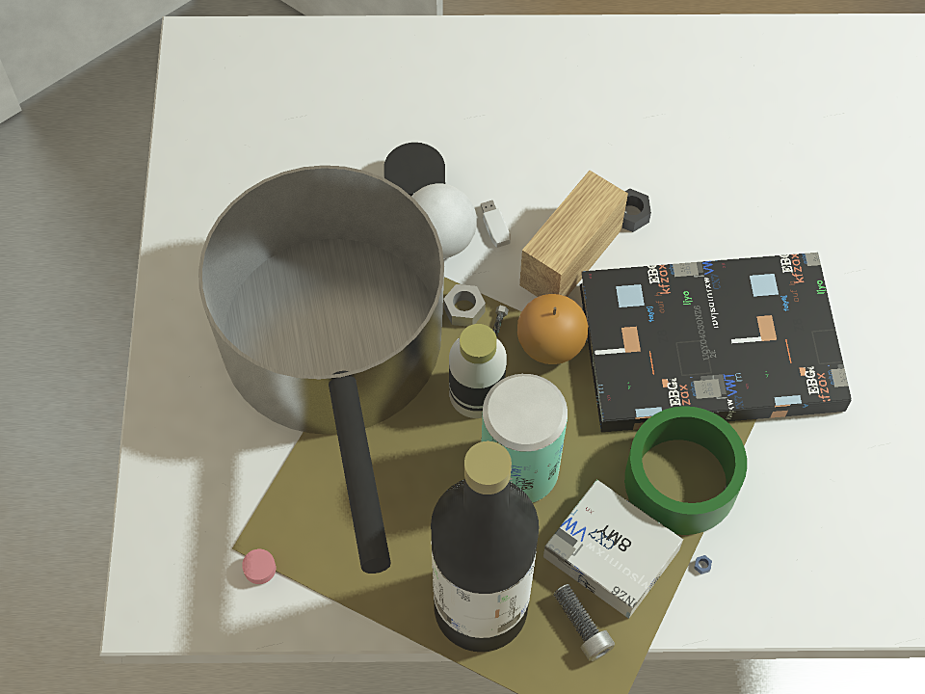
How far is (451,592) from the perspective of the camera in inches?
44.49

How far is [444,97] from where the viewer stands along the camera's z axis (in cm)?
148.6

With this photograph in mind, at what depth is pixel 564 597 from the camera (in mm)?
1243

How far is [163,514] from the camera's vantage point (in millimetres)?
1295

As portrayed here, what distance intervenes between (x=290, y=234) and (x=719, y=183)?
399mm

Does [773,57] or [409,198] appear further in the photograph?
[773,57]

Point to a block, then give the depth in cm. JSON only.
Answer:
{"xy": [573, 237], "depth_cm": 134.4}

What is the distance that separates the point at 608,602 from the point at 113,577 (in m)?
0.403

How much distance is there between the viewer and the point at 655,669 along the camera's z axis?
6.670 ft

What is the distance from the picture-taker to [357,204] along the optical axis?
1.353 metres

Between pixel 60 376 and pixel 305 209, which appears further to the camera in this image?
pixel 60 376

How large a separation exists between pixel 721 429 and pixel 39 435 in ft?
3.970

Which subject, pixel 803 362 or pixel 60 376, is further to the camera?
pixel 60 376

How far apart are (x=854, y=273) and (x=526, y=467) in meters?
0.387

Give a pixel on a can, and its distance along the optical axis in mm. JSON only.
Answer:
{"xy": [527, 430], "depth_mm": 1195}

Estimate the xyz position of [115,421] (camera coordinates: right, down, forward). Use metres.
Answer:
(-0.489, 0.105, 2.189)

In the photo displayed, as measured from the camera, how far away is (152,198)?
1.434 m

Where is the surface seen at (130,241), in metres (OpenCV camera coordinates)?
(-0.495, -0.157, 2.322)

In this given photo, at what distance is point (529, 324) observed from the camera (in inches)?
51.93
